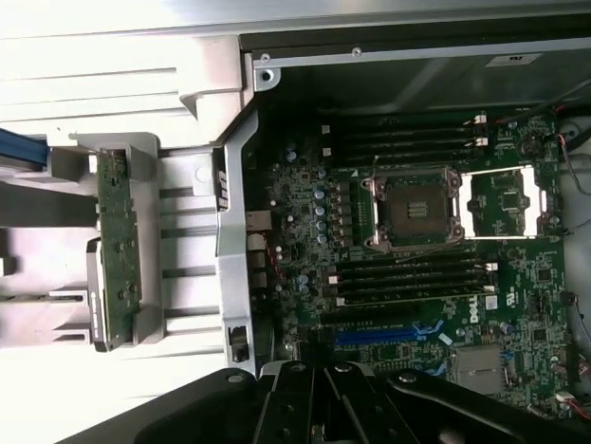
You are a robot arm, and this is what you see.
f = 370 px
farther object (the point at (126, 40) | the point at (192, 431)): The point at (126, 40)
estimated depth of the point at (329, 230): 35.2 centimetres
camera-to-point at (357, 341) distance: 35.2 centimetres
direct distance the point at (126, 40)–the point at (40, 79): 9.4 centimetres
